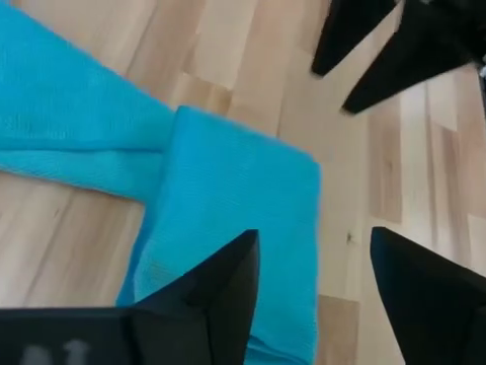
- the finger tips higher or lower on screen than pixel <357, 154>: lower
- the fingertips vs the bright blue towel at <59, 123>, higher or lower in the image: lower
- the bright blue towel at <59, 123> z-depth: 20.0 centimeters
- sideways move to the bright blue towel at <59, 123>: 14.9 centimeters to the left
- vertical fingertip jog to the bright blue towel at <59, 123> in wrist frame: 2.3 centimeters up
